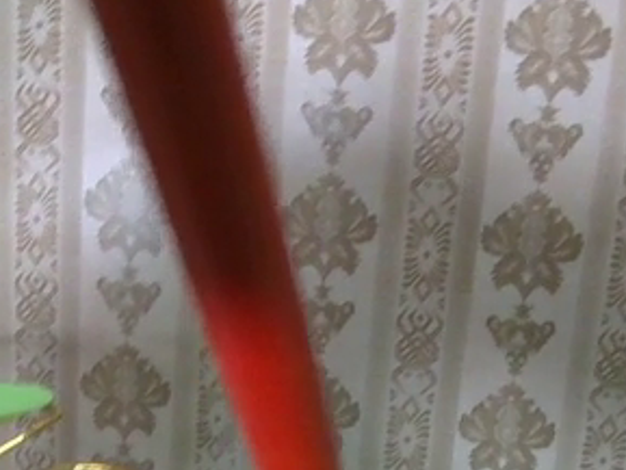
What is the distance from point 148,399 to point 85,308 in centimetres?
8.1

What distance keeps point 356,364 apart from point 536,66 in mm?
237

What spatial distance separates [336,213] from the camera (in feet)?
1.956

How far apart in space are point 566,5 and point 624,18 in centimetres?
3.9

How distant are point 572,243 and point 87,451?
389 mm

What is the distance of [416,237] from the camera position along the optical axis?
591 millimetres

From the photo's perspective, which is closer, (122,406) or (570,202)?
(570,202)

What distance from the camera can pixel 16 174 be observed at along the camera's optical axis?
621mm

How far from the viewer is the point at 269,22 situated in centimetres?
59.2

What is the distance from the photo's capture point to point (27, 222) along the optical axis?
0.623 meters

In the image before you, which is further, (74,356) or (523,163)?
(74,356)

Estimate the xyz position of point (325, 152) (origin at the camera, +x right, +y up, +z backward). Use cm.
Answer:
(0.9, 5.5, -59.4)

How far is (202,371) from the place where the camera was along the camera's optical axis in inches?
24.31

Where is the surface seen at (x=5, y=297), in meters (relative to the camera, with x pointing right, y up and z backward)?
(-0.228, -0.047, -0.629)

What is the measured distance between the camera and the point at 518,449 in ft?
1.944

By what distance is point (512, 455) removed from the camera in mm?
593
